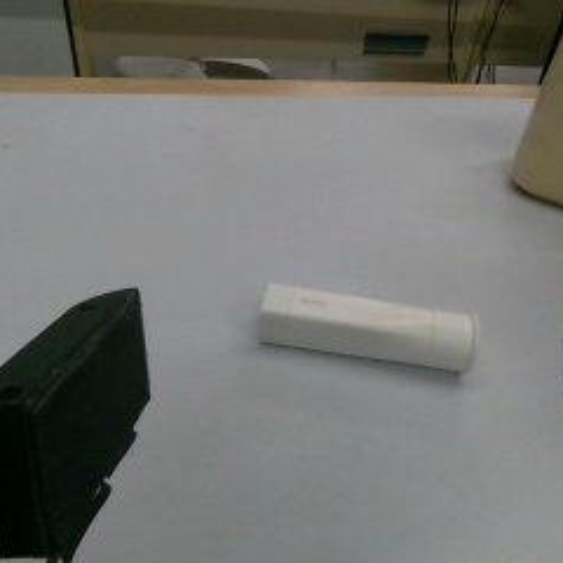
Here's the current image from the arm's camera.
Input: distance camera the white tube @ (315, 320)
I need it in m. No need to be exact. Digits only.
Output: 0.21
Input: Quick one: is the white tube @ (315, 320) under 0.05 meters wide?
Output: yes
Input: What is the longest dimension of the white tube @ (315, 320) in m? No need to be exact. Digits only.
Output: 0.09
